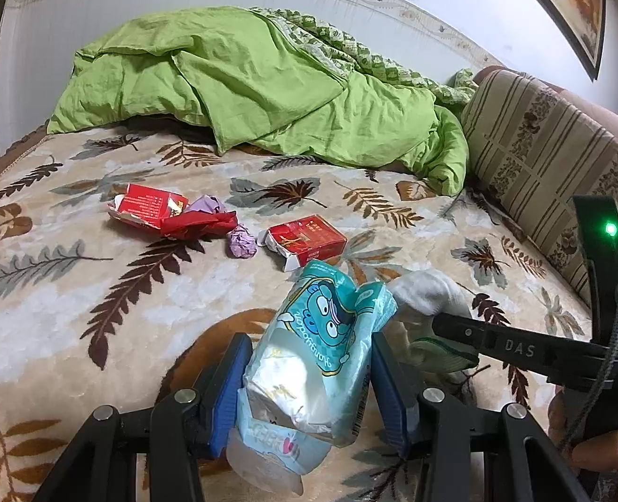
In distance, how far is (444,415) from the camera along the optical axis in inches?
2.52

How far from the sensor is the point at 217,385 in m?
0.08

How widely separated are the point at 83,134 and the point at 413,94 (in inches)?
32.88

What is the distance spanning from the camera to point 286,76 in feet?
1.76

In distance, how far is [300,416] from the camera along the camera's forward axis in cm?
8.8

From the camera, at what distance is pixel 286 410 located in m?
0.09

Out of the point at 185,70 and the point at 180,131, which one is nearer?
the point at 185,70

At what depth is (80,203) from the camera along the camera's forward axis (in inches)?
11.12

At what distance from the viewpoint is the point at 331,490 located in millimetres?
127

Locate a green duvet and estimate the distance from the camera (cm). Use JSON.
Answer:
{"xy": [240, 83], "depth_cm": 47.4}

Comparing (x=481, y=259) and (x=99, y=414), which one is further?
(x=481, y=259)

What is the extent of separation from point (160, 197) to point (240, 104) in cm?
30.0

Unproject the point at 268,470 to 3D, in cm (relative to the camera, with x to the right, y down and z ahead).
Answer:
(-1.5, 7.9, 8.2)

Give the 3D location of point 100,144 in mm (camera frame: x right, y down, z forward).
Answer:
(-399, -210, 423)

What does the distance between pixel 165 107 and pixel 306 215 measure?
34.7 cm

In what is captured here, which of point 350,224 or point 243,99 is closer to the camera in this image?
point 350,224

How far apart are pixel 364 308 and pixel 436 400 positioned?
0.06 metres

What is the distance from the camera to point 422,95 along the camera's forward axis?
70.2cm

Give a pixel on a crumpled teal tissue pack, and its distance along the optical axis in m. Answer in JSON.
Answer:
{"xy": [325, 351], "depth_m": 0.106}

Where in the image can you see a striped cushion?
(560, 177)
